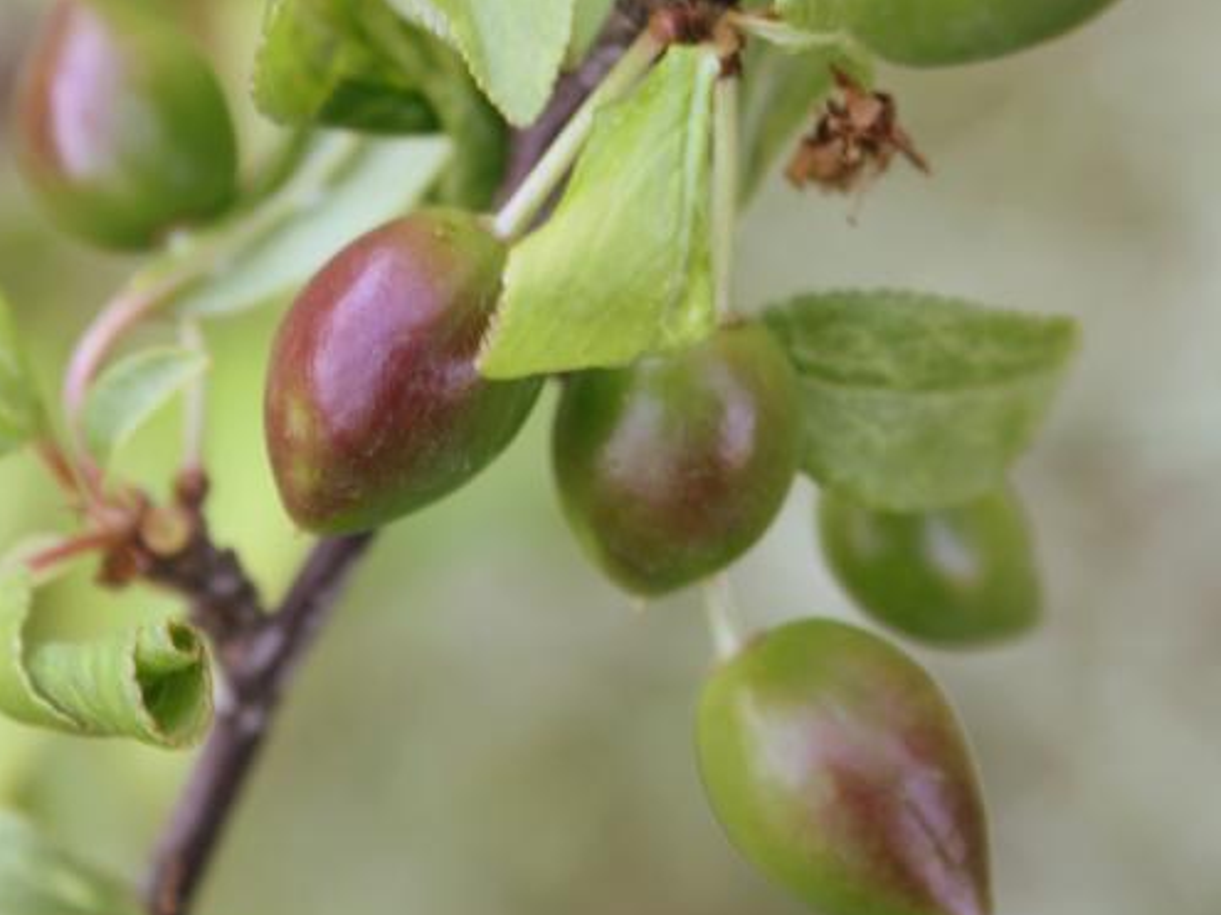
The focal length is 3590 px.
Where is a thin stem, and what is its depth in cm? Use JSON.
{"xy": [723, 193], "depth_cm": 23.7}
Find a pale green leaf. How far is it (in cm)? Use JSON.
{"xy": [620, 237], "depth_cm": 21.6}
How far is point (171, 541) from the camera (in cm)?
26.2
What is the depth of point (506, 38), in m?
0.218
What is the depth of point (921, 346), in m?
0.250
